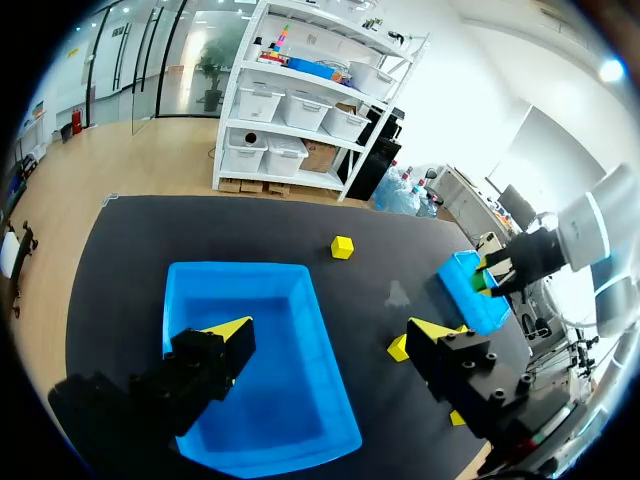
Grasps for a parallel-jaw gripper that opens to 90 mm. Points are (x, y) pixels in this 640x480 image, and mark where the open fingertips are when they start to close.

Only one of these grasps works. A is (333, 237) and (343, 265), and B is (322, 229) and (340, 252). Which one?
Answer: A

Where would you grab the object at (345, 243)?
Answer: [[327, 240], [352, 262]]

